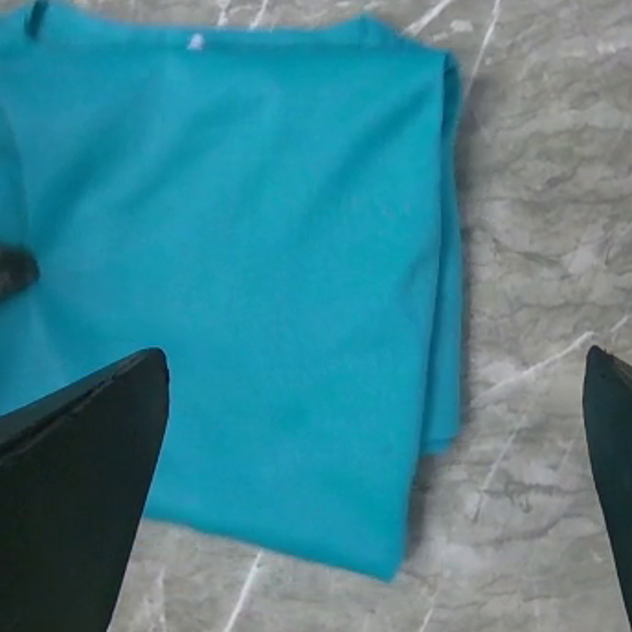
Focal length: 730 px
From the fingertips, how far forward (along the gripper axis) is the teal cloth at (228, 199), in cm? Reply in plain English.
In the pointing direction, the distance still to close between the jaws and the teal cloth at (228, 199) is 13.5 cm.
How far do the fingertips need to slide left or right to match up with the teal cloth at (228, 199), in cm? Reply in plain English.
The TCP must translate sideways to align with the teal cloth at (228, 199), by 6.5 cm to the left.
